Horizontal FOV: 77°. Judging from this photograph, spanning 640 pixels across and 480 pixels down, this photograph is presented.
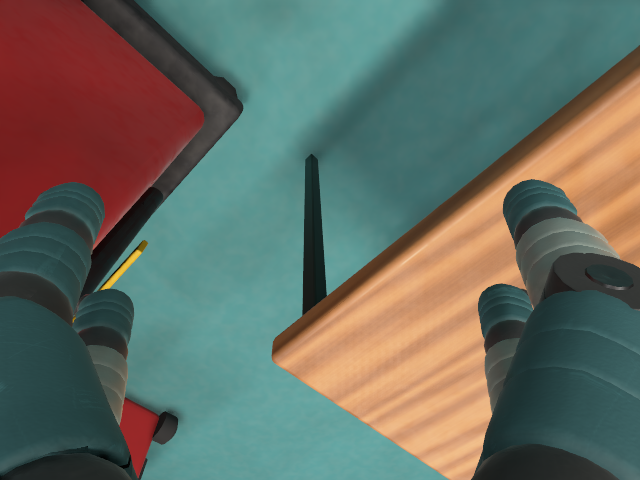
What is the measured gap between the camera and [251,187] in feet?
4.20

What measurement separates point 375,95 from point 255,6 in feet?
1.28

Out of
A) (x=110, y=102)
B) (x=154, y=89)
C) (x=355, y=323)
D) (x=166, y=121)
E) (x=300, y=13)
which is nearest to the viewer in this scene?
(x=355, y=323)

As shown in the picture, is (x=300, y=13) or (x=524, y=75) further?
(x=524, y=75)

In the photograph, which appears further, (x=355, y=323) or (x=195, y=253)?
(x=195, y=253)

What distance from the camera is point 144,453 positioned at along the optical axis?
5.342ft

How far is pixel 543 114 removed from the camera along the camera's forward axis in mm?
1191

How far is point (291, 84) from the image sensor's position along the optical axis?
1.13 metres

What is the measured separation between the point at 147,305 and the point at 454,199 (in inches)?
53.04

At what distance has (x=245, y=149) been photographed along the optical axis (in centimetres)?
122.1

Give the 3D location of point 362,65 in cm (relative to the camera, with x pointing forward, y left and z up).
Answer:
(111.3, -11.7, 48.0)

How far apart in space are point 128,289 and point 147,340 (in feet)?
0.81

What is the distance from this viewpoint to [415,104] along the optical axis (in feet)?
3.83

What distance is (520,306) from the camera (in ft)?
0.41

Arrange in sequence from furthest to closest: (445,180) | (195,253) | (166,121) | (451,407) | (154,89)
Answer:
(195,253), (445,180), (154,89), (166,121), (451,407)

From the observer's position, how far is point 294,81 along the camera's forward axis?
1129 mm

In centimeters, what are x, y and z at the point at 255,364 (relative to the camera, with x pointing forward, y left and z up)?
(166.7, 26.6, -51.3)

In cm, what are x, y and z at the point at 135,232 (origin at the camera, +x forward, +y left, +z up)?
(66.4, 30.3, 1.2)

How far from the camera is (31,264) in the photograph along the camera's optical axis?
7.6cm

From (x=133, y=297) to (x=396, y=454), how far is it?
1.45 metres

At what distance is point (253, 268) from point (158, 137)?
781mm

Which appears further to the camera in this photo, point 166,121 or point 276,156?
point 276,156

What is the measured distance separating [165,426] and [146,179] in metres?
1.45
